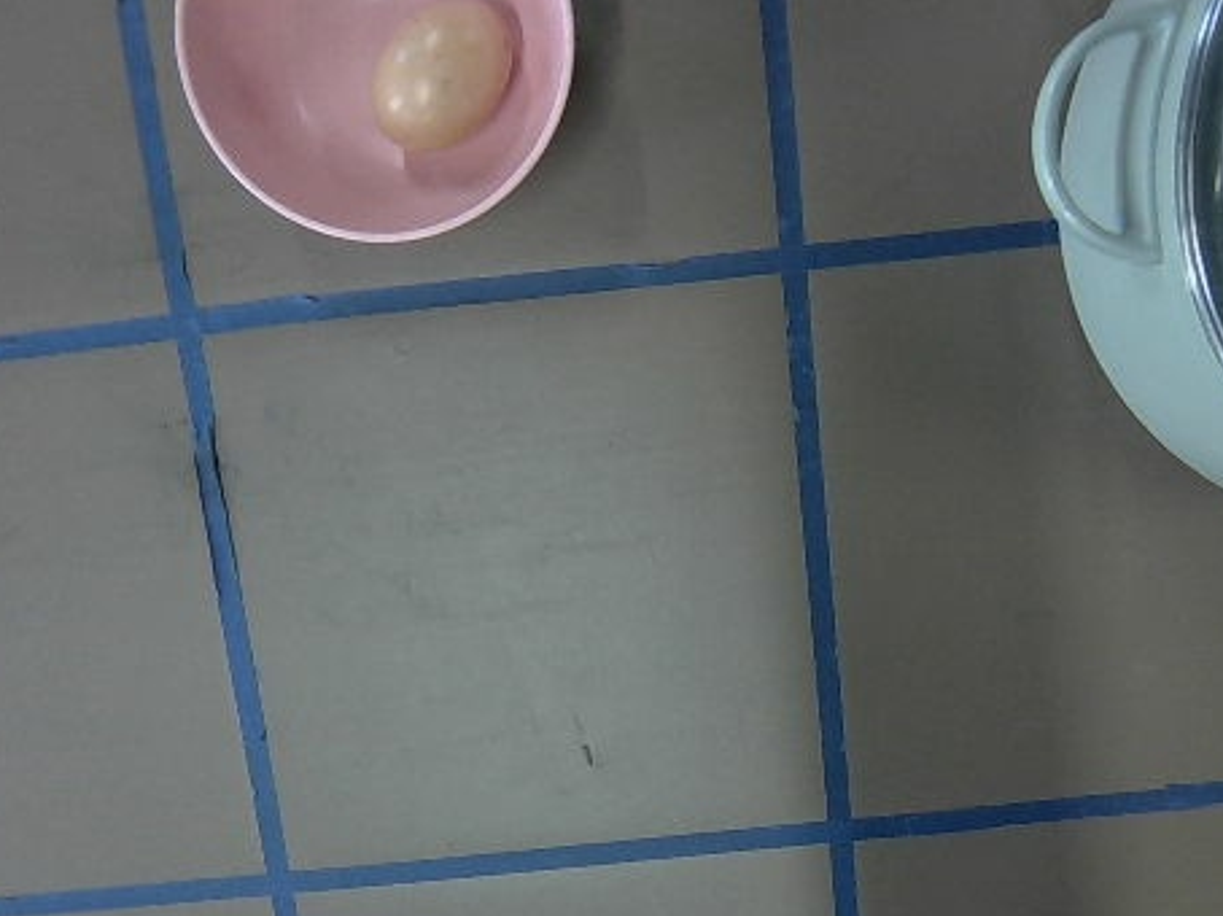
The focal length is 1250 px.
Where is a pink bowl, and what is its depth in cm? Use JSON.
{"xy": [278, 133], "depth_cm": 44.8}
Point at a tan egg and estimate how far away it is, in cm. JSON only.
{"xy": [445, 74], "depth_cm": 43.4}
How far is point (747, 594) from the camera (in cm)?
50.6
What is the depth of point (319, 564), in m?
0.505
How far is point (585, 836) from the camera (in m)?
0.526
